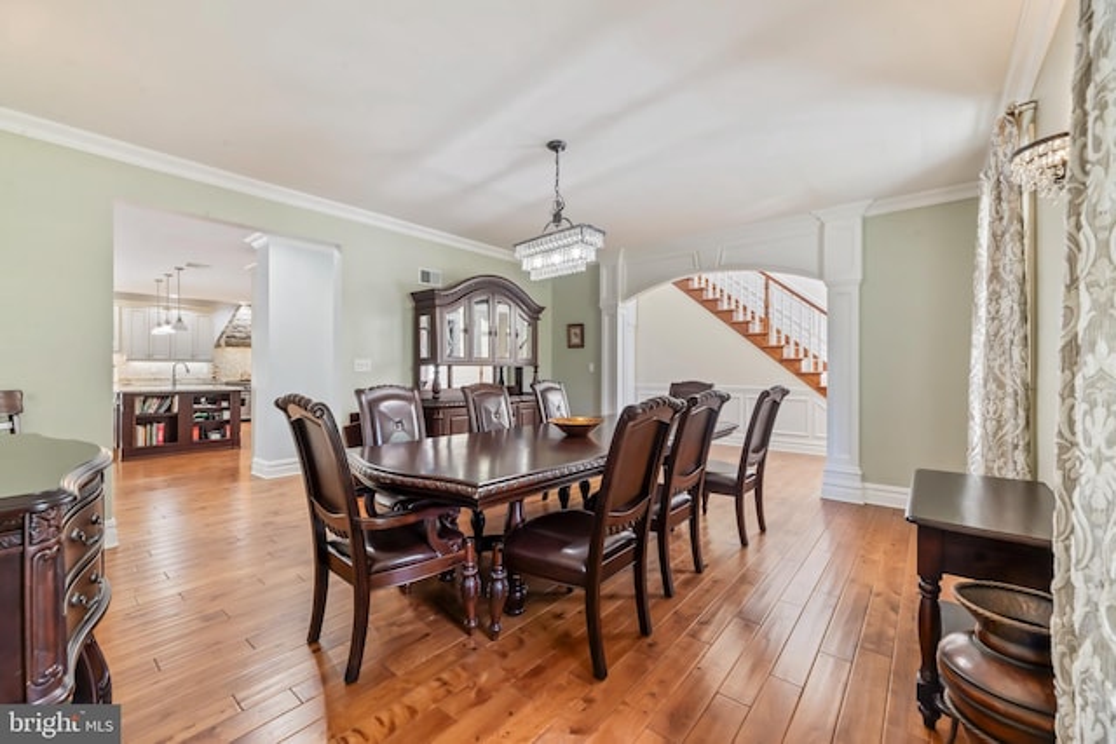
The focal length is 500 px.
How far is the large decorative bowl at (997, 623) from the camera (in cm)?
116.2
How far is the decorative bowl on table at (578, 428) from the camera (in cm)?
293.4
